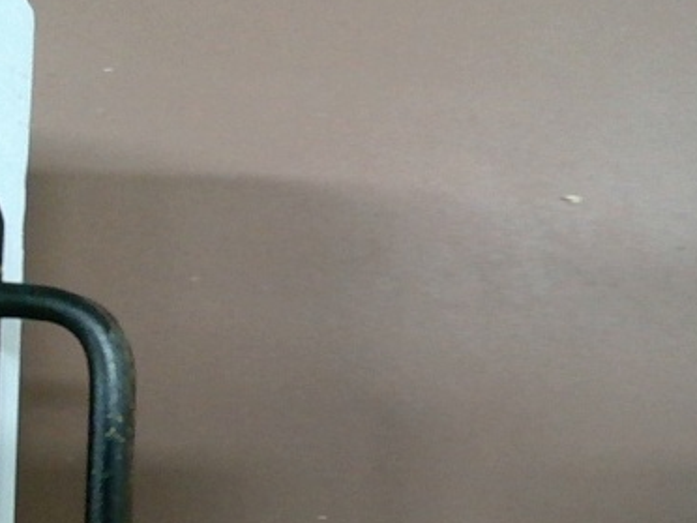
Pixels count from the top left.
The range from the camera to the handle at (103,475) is 13.4 cm.
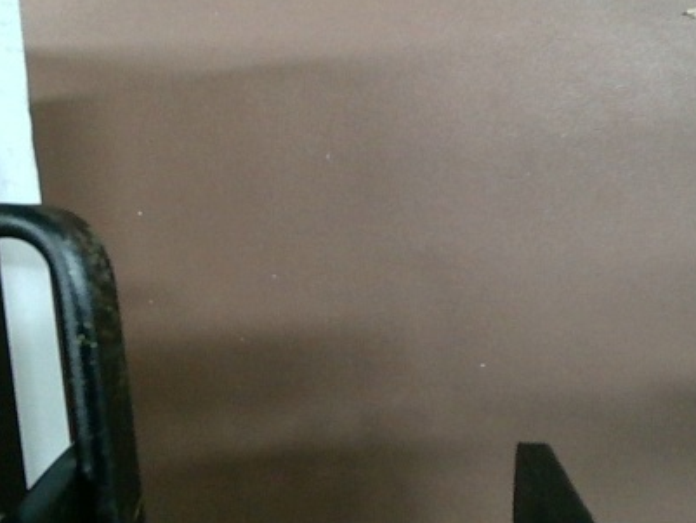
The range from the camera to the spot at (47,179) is 30.0 cm.
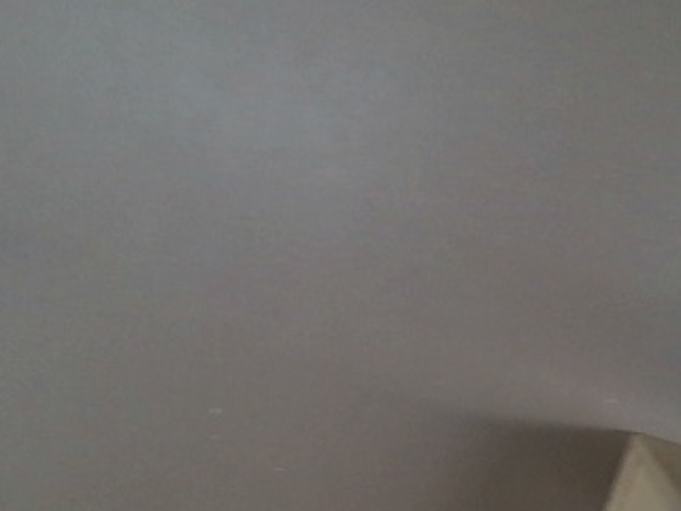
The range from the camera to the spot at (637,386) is 59.1 cm.
